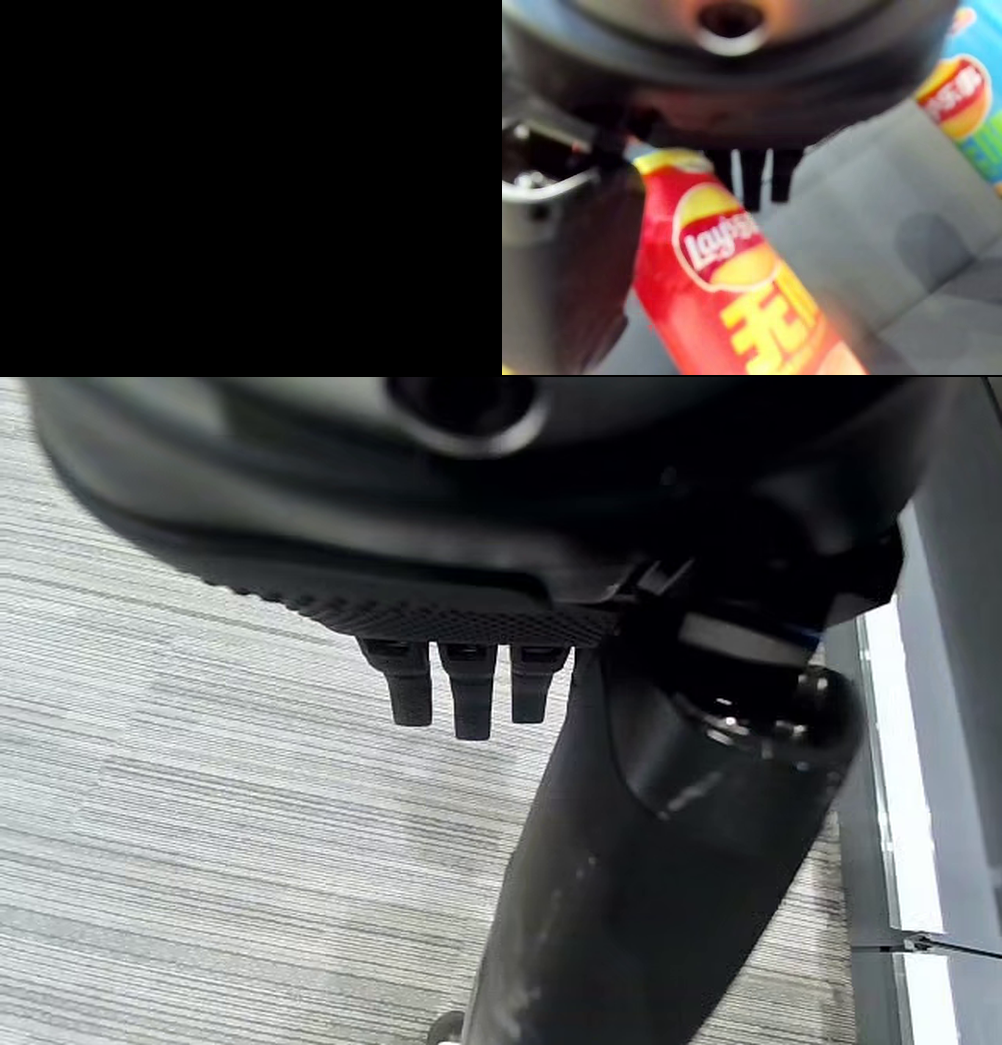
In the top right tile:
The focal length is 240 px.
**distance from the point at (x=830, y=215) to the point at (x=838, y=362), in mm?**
approx. 218 mm

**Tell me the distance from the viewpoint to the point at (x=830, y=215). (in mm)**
approx. 280 mm

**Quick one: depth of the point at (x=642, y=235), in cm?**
approx. 7.5 cm

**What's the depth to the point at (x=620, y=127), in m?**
approx. 0.058 m

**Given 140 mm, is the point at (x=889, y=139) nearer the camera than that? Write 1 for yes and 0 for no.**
0

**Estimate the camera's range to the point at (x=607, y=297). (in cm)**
approx. 7.0 cm

